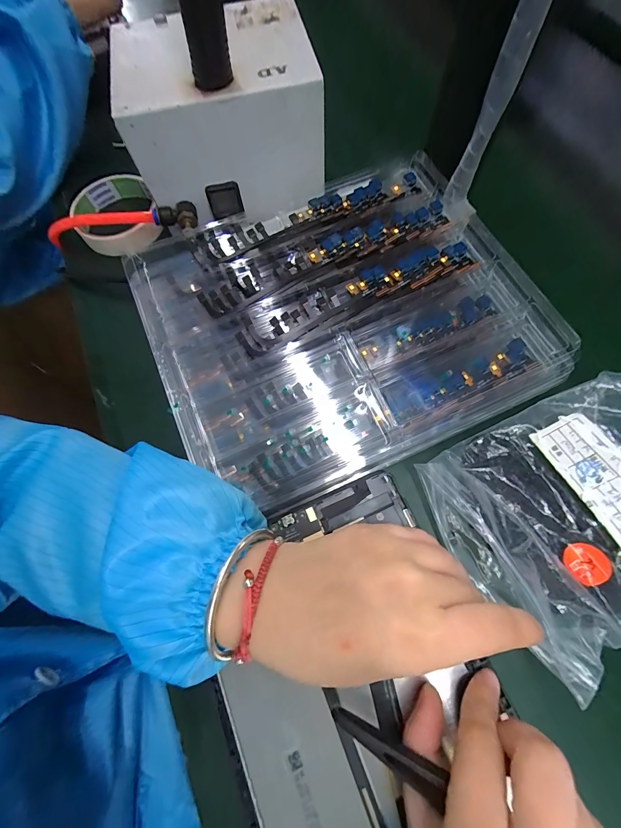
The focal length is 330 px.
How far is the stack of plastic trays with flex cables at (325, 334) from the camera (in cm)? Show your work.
Opposite edges: (176, 428), (535, 283)
Actual span ≈ 30.7 cm
Span in the image = √((535 − 176)² + (428 − 283)²) = 387 px
Distance from the camera = focal length × actual span ÷ span in the image = 330 × 30.7 ÷ 387 = 26.2 cm
